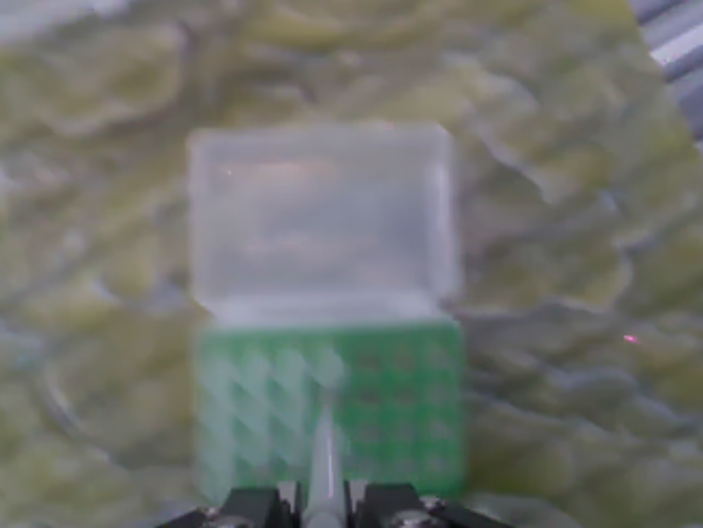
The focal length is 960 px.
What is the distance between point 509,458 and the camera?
61.1cm

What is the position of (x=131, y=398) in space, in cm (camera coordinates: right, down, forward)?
(-13.5, 8.2, 59.2)

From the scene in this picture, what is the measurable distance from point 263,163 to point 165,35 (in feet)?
0.31

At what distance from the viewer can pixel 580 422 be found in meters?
0.61

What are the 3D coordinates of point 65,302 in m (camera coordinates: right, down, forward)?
(-0.172, 0.023, 0.580)

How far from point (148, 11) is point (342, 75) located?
0.12 meters

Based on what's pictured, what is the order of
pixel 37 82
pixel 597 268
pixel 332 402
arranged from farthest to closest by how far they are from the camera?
1. pixel 597 268
2. pixel 37 82
3. pixel 332 402

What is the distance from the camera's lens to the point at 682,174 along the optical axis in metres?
0.59

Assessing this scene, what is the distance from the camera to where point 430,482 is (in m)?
0.47

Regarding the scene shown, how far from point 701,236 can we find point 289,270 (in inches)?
9.98

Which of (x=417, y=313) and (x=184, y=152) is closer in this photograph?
(x=417, y=313)

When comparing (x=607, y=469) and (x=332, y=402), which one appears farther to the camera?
(x=607, y=469)

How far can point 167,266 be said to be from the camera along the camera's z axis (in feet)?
1.90

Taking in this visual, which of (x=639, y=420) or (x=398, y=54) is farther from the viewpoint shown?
(x=639, y=420)

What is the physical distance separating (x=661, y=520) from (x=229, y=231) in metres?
0.33

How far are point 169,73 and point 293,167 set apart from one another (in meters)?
0.09

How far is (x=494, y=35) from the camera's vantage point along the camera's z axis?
1.865 ft

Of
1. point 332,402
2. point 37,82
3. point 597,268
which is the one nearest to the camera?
point 332,402

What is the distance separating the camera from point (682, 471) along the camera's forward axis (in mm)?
619

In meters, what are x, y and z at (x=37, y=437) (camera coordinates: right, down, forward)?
(-0.192, 0.106, 0.593)

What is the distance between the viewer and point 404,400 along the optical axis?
46.1 cm

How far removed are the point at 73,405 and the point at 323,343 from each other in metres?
0.21

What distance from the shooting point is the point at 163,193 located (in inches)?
22.56
